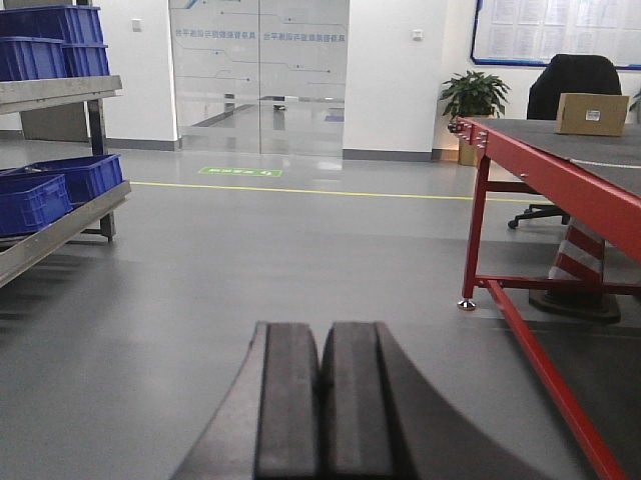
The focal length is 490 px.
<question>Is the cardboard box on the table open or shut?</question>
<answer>It looks shut.</answer>
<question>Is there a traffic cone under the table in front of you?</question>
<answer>Yes, a striped cone is standing under the table.</answer>
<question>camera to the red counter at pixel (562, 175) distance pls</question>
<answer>4.1 feet</answer>
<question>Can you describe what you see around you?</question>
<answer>I'm looking across a wide grey floor in an indoor work area, with my gripper at the bottom of the view. Shelving with blue containers stands on the left, and a red-framed table is on the right. White walls and glass panels are in the background, along with a leafy green plant.</answer>
